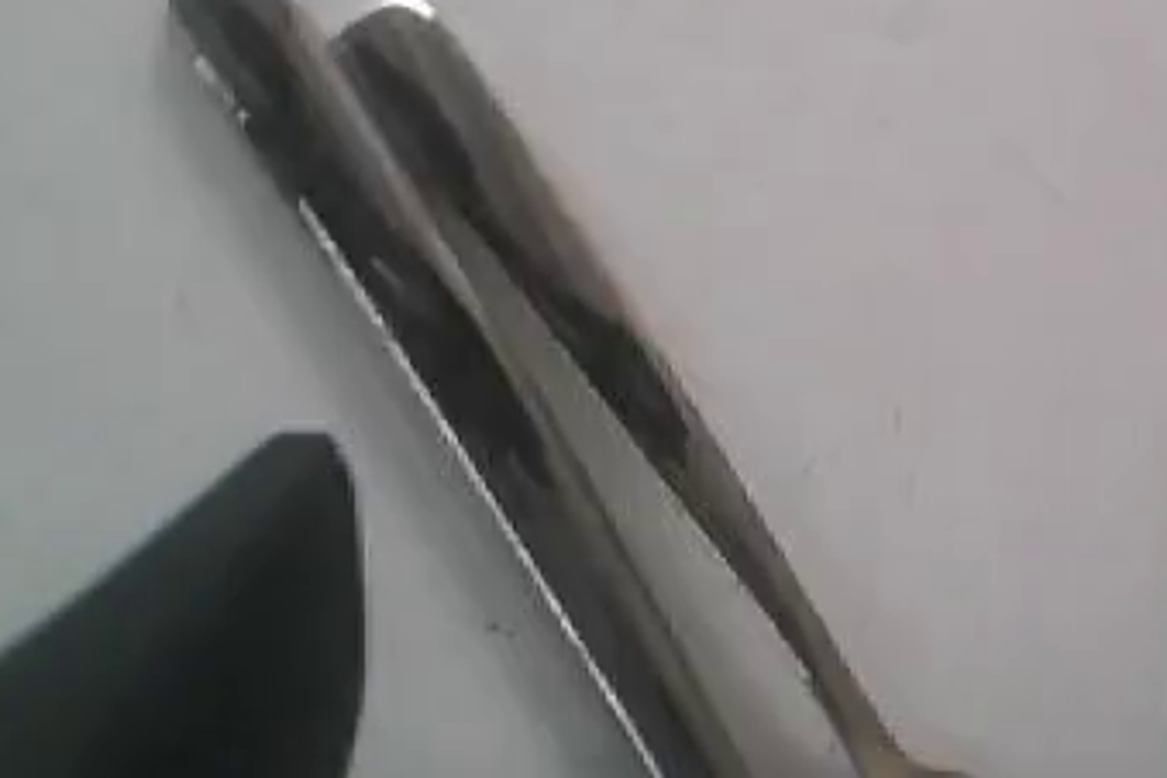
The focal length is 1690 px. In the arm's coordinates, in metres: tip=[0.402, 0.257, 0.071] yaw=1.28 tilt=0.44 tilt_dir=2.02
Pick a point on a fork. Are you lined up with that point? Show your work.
Fork: at (752, 555)
Spot straight below the gripper: (616, 479)
Offset right in the picture ≈ 0.017 m
Offset up in the picture ≈ -0.011 m
Picture right, in the arm's axes = (cos(yaw), sin(yaw)) = (cos(1.28), sin(1.28)) = (0.287, 0.958)
Picture up, in the arm's axes = (-sin(yaw), cos(yaw)) = (-0.958, 0.287)
Move = offset right · picture right + offset up · picture up = 0.017 · (0.287, 0.958) + (-0.011) · (-0.958, 0.287) = (0.015, 0.013) m
Target = tip + move = (0.402, 0.257) + (0.015, 0.013) = (0.417, 0.270) m
Distance to move = √(0.015² + 0.013²) = 0.01985 m
Lined up (within 0.02 m)? 0.01985 < 0.02, so yes
